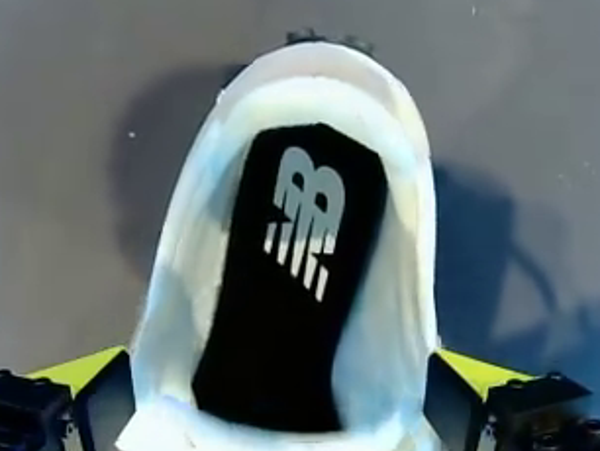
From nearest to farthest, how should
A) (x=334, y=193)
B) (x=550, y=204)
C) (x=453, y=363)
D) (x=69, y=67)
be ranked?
(x=453, y=363) < (x=334, y=193) < (x=69, y=67) < (x=550, y=204)

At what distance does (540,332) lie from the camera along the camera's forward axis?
0.227 meters

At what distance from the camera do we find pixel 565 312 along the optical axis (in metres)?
0.226

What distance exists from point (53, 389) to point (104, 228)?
15.1 centimetres

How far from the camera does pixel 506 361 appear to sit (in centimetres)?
22.8

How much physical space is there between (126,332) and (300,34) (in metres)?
0.189

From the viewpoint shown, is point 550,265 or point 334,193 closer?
point 334,193

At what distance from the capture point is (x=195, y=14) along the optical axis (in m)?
0.192

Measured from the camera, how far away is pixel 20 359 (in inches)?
8.56

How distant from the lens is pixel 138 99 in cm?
19.7

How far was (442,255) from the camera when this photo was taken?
0.216m

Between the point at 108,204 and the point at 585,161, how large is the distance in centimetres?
28.1

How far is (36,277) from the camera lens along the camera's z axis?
21.0cm

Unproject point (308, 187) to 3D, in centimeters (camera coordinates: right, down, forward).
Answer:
(0.3, -1.5, 15.9)

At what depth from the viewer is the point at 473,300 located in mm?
221

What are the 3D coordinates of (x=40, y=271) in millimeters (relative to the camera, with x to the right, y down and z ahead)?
(-152, 29, 209)

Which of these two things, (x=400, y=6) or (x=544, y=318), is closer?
(x=400, y=6)

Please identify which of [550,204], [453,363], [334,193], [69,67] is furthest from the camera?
[550,204]

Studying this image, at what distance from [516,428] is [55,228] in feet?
0.758

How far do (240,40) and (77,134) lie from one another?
4.01 inches

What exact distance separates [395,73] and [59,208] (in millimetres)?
197

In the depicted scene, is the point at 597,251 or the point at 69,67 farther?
the point at 597,251

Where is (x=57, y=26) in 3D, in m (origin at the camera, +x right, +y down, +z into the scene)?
(-0.139, -0.113, 0.188)
